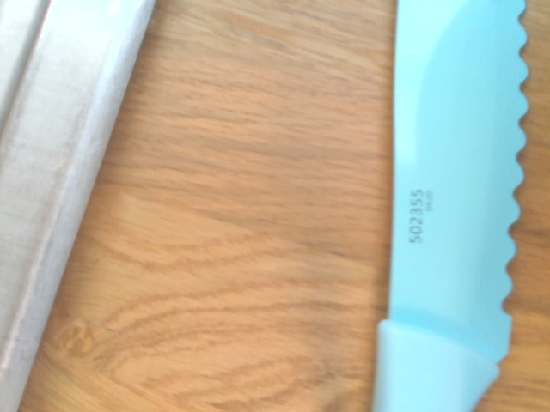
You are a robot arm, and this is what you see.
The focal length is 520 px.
At what distance from the camera does the spot at pixel column 373, row 290 appear?
=> 15.9 centimetres or so.
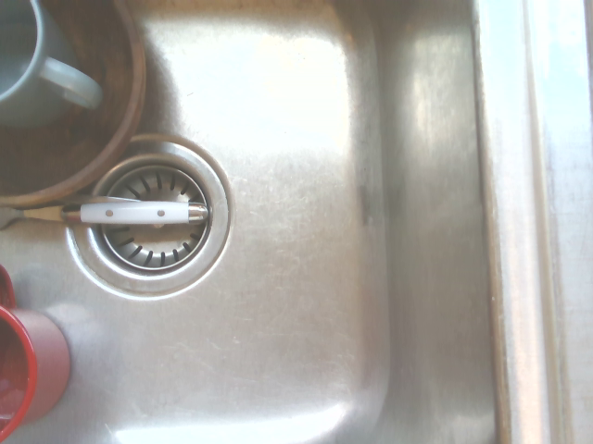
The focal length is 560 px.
At what distance from the camera does the spot at pixel column 5, row 96 appear?
=> 31.8 centimetres or so.
